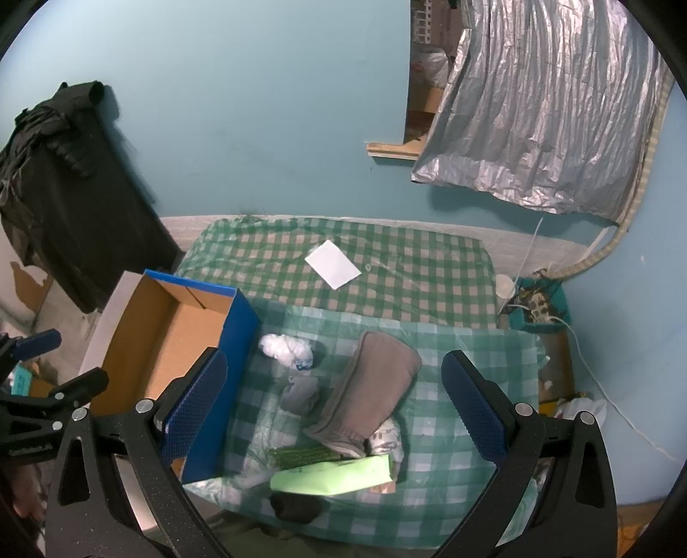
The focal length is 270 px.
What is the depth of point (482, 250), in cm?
89.5
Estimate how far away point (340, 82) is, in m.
0.552
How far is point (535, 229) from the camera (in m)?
0.842
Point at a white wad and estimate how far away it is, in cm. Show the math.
Position in the image: (285, 350)
Opposite edges: (282, 365), (289, 336)
Size in pixels = sqrt((289 - 282)^2 + (365 - 336)^2) = 30 px
Real size: about 4.7 cm
Depth = focal length * real size / size in pixels = 270 * 4.7 / 30 = 42.3 cm
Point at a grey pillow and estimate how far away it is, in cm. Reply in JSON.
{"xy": [369, 395], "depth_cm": 34.2}
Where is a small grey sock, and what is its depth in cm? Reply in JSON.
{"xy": [300, 395], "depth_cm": 35.6}
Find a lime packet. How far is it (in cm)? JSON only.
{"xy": [335, 474], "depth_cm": 28.7}
